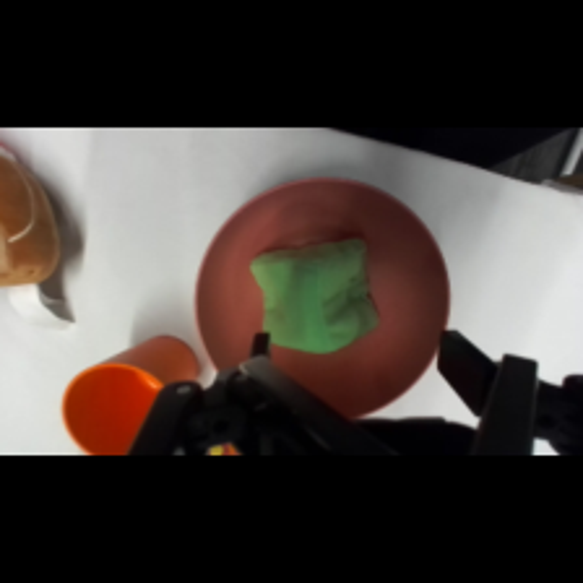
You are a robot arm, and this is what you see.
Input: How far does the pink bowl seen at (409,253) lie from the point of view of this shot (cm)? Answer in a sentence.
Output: In camera coordinates, the pink bowl seen at (409,253) has a depth of 22.8 centimetres.
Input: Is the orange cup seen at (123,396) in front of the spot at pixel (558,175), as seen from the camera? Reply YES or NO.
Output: YES.
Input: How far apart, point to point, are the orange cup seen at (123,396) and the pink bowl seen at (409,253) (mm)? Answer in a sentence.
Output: The distance separating the orange cup seen at (123,396) and the pink bowl seen at (409,253) is roughly 258 millimetres.
